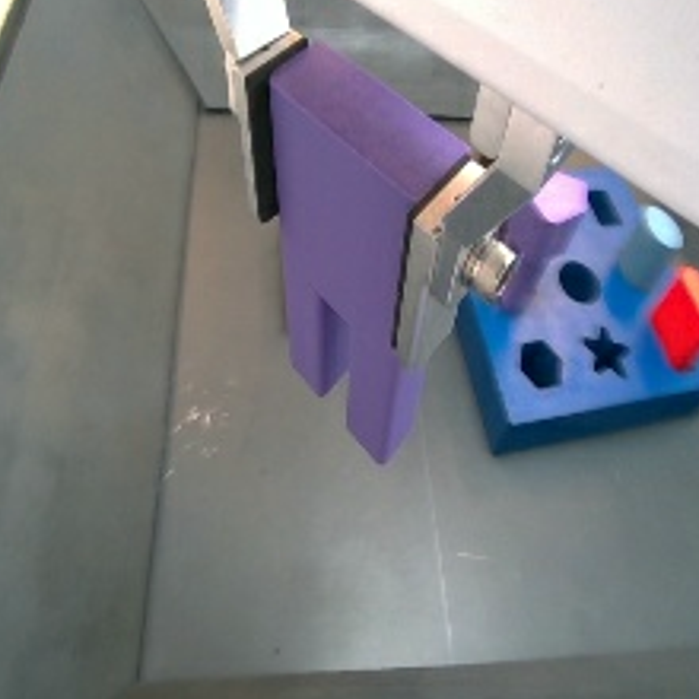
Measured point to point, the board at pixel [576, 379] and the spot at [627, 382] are 49 mm apart.
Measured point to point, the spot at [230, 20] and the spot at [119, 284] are 395 mm apart.
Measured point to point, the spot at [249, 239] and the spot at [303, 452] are 213 mm apart.
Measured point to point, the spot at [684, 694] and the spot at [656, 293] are 287 mm apart.
